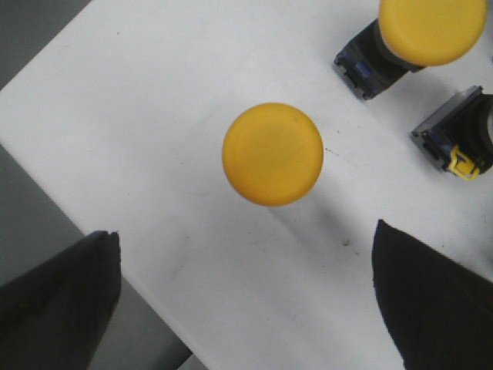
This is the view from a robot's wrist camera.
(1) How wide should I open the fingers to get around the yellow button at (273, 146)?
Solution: 38 millimetres
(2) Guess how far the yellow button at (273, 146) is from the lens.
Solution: 140 millimetres
